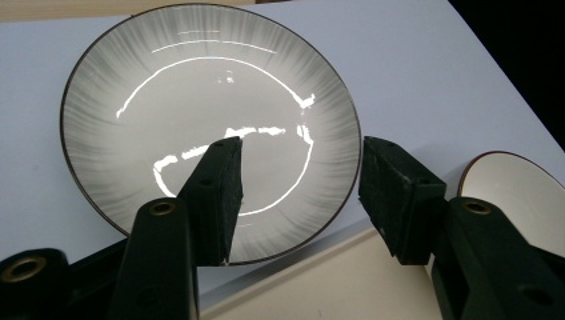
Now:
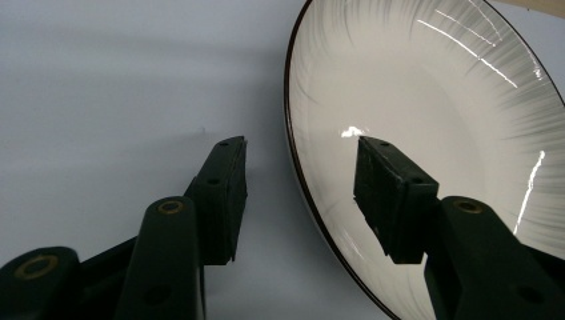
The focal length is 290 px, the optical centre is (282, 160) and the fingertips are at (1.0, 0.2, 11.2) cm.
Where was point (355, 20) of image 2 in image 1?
[143, 49]
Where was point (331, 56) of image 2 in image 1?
[127, 86]
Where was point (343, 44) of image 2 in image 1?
[137, 72]
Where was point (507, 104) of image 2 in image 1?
[303, 79]
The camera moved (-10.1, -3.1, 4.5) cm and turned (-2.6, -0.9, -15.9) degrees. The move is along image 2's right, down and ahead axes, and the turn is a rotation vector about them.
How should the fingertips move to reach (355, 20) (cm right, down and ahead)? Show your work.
Same point in image 1: (143, 49)
Lens distortion: small
With the camera's turn undone = (143, 49) rotated by (2.6, 0.9, 15.9) degrees = (184, 1)
Disparity in x = 184 - 355 = -171 px
Pixels from centre = 184 - 282 = -98 px
Depth = (focal length * move right - pixels from centre * move ahead) / disparity = (290 * (-10.1) - (-98) * 4.5) / (-171) = (-2929 - (-441)) / (-171) = -2488 / (-171) = 14.5 cm
Right of the camera = (x - centre x) * depth / focal length = (355 - 282) * 14.5 / 290 = 3.6 cm
Down from the camera = (y - centre y) * depth / focal length = (20 - 160) * 14.5 / 290 = -7.0 cm
Offset = (right, down, depth) - fingertips = (3.6, -7.0, 14.5) - (1.0, 0.2, 11.2) = (2.6, -7.2, 3.3) cm
If I closed now, would that point be between the fingertips? no
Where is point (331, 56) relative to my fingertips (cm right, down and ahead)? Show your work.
Same point in image 1: (127, 86)
Lens distortion: small
With the camera's turn undone = (127, 86) rotated by (2.6, 0.9, 15.9) degrees = (158, 33)
Disparity in x = 158 - 331 = -173 px
Pixels from centre = 158 - 282 = -124 px
Depth = (focal length * move right - pixels from centre * move ahead) / disparity = (290 * (-10.1) - (-124) * 4.5) / (-173) = (-2929 - (-558)) / (-173) = -2371 / (-173) = 13.7 cm
Right of the camera = (x - centre x) * depth / focal length = (331 - 282) * 13.7 / 290 = 2.3 cm
Down from the camera = (y - centre y) * depth / focal length = (56 - 160) * 13.7 / 290 = -4.9 cm
Offset = (right, down, depth) - fingertips = (2.3, -4.9, 13.7) - (1.0, 0.2, 11.2) = (1.3, -5.1, 2.5) cm
If I closed now, would that point be between the fingertips? no
